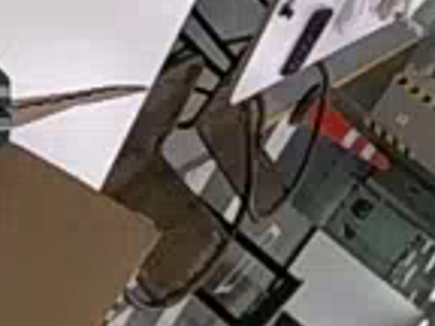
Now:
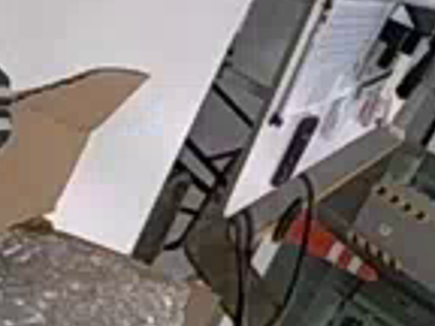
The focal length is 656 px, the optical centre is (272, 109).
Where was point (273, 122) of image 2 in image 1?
[283, 13]
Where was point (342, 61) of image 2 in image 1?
out of view
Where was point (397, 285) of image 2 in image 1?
[410, 172]
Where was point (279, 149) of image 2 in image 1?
[289, 40]
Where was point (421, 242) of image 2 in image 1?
out of view
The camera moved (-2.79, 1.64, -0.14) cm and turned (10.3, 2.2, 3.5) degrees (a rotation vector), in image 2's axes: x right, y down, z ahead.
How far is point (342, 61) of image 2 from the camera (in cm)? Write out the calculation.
Same point in image 1: out of view, so can't triangulate
Estimated depth ≈ 125.8 cm
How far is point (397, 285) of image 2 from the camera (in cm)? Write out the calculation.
Same point in image 1: (410, 172)
Lens distortion: small
With the camera's turn undone = (410, 172) rotated by (-10.3, -2.2, -3.5) degrees = (395, 285)
Disparity in x = 395 - 397 = -2 px, too small to triangulate
Estimated depth ≈ 1162.2 cm
